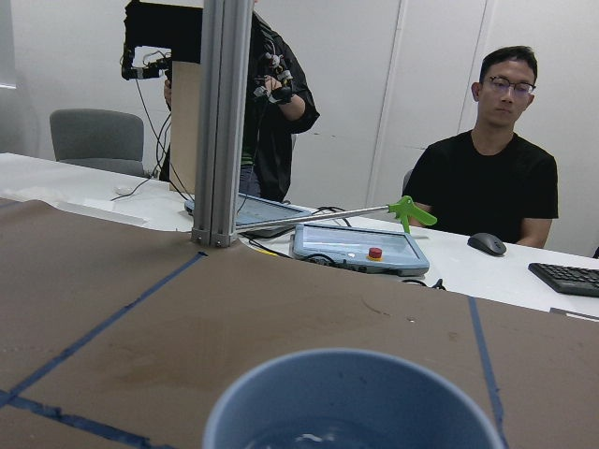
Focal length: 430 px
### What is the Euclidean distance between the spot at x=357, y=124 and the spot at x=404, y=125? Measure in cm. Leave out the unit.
25.6

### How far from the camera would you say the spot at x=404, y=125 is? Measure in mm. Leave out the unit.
2384

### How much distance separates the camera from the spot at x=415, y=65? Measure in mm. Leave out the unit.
2296

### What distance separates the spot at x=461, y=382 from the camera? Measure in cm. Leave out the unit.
42.9

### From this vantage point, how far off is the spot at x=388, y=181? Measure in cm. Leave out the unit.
247.4

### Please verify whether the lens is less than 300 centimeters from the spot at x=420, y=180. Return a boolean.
True

